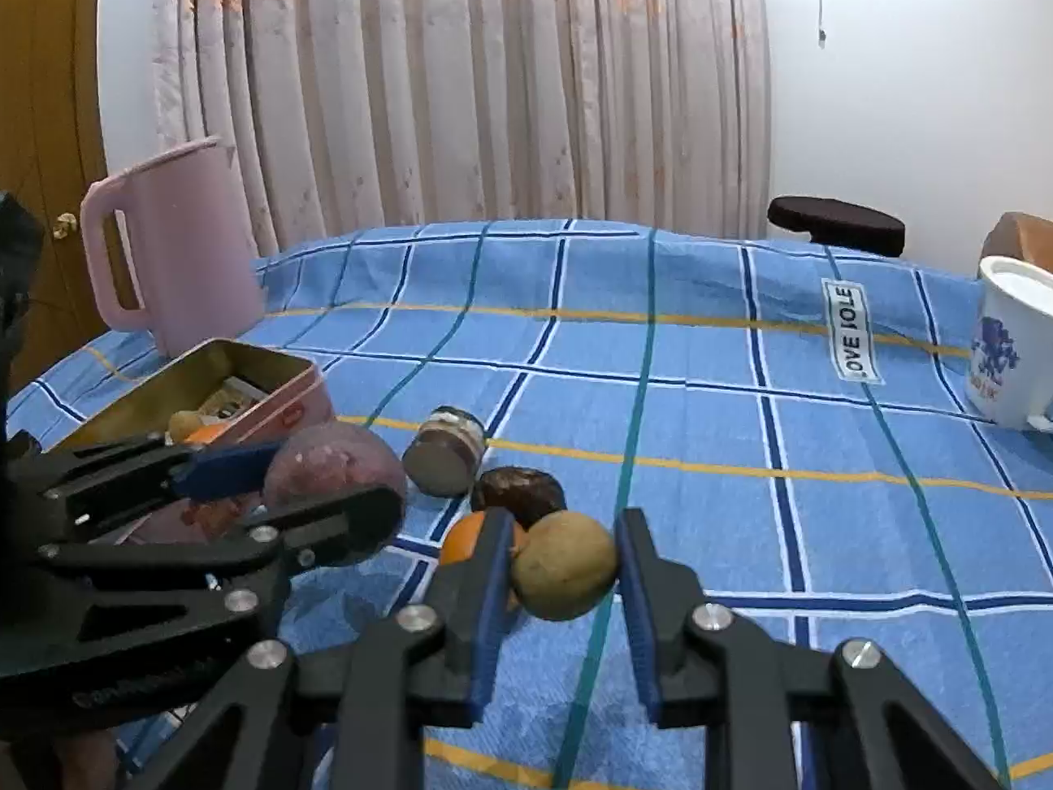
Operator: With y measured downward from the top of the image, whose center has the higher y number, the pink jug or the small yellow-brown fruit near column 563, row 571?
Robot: the small yellow-brown fruit
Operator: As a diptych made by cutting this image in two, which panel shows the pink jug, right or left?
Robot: left
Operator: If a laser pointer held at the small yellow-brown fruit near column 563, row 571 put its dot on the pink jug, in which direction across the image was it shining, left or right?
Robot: left
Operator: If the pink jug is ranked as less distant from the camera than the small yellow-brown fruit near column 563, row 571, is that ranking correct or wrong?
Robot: wrong
